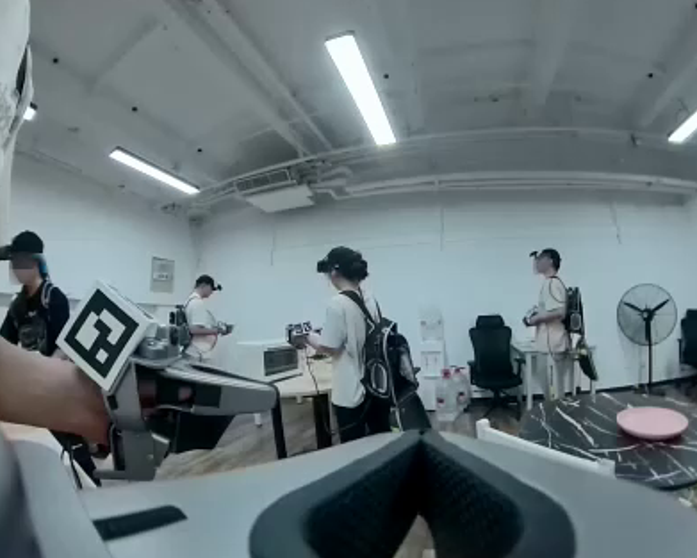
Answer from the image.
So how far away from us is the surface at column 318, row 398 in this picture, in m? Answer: approx. 1.781 m
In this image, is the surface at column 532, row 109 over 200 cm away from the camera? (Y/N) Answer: Y
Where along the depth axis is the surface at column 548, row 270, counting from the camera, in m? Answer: approx. 2.007 m
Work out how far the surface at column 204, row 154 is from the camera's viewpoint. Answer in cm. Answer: approx. 369.2 cm
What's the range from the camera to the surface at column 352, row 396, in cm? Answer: approx. 130.6 cm
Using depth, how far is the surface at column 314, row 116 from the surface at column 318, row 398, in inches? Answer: approx. 120.9 in
